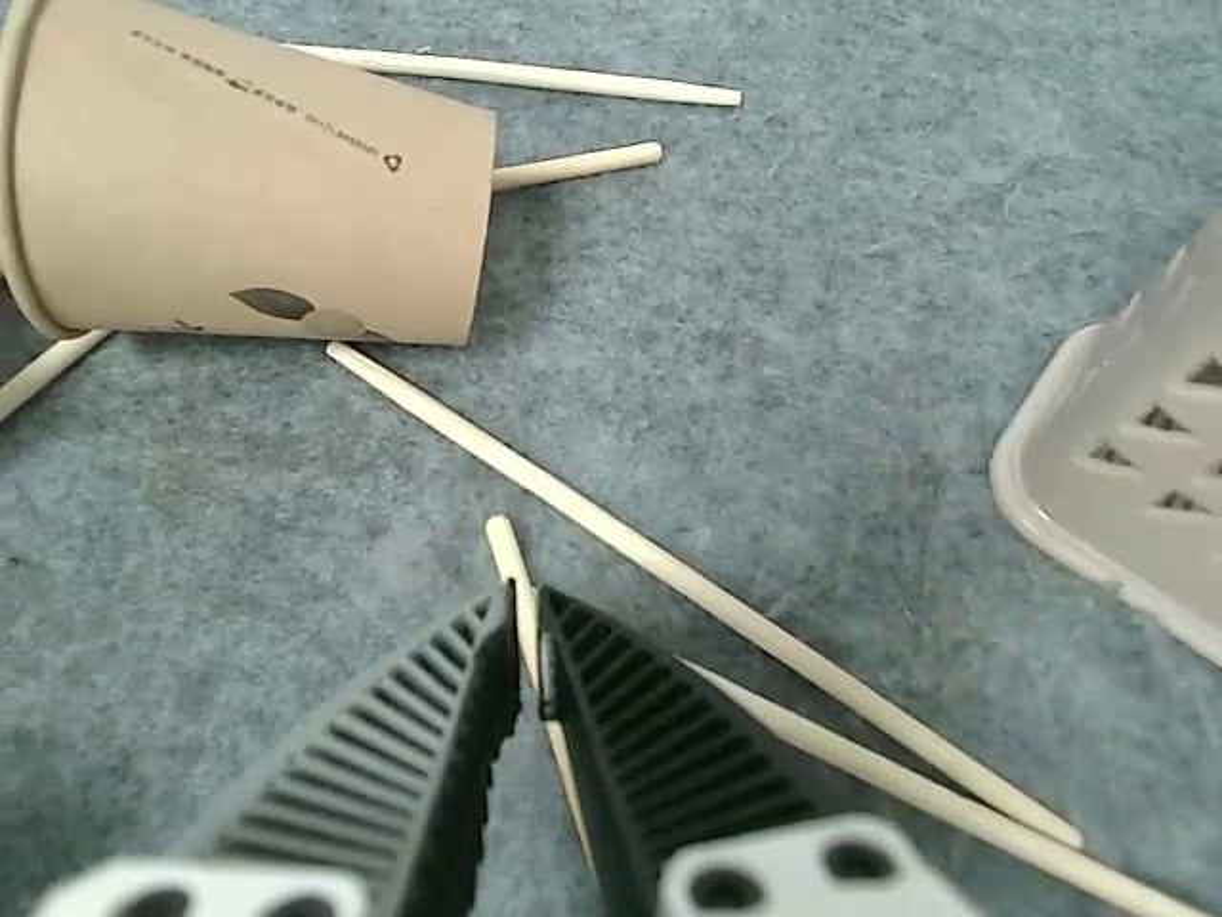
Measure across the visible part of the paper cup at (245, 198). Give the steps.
Physical span ~ 4.7 cm
Edge pixels: (243, 333), (249, 37)
Span in the image = sqrt((249 - 243)**2 + (333 - 37)**2) = 296 px
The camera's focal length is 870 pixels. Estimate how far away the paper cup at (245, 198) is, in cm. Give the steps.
Depth = focal length * physical span / span in the image = 870 * 4.7 / 296 = 13.8 cm
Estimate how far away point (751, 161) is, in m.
0.190
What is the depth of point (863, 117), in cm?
19.7
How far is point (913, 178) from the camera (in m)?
0.192
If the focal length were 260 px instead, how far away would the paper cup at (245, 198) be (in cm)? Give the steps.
Depth = focal length * physical span / span in the image = 260 * 4.7 / 296 = 4.1 cm
